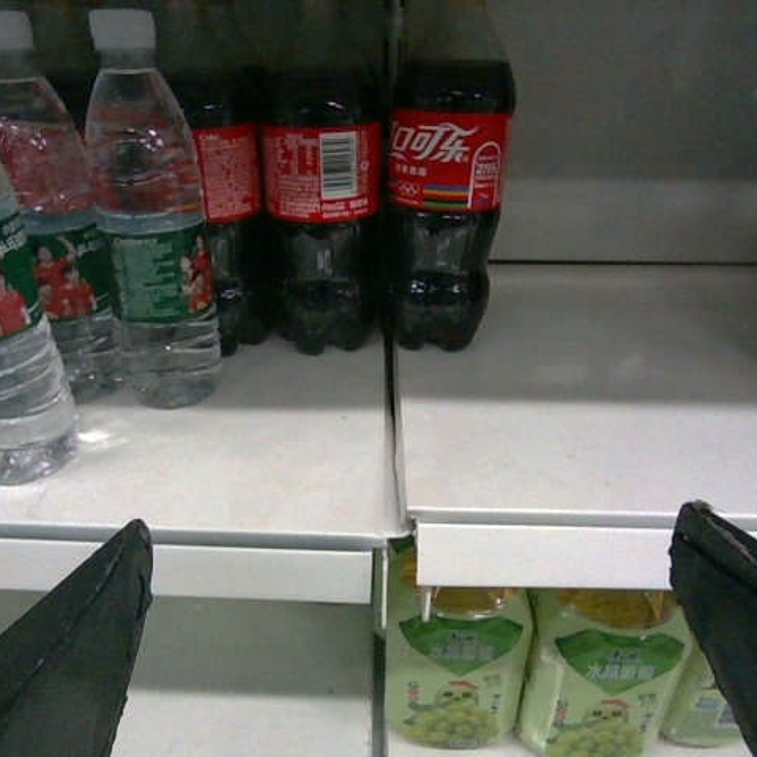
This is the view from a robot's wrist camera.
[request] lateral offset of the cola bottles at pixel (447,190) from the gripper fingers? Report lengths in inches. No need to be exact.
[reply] Right by 2 inches
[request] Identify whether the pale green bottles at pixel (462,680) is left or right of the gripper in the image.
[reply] Right
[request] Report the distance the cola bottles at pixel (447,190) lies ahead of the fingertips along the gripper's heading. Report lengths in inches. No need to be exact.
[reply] 13 inches
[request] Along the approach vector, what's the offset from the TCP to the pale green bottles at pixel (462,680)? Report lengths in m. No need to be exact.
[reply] 0.19 metres
